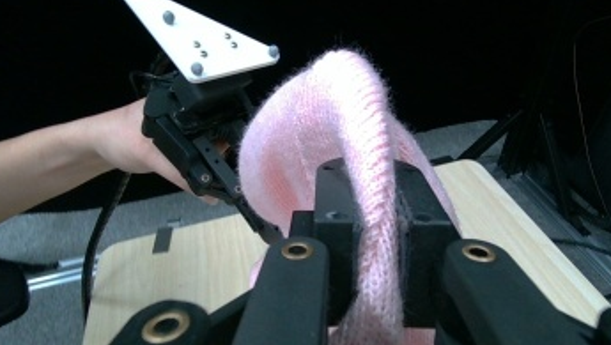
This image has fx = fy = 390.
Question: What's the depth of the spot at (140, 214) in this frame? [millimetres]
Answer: 1465 millimetres

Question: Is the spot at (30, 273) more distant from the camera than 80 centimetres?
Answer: yes

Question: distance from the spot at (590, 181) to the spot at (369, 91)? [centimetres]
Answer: 155.8 centimetres

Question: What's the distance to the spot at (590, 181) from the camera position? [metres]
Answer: 1.298 metres

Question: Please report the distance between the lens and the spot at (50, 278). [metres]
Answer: 1.317 metres

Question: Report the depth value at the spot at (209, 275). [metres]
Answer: 0.514 metres

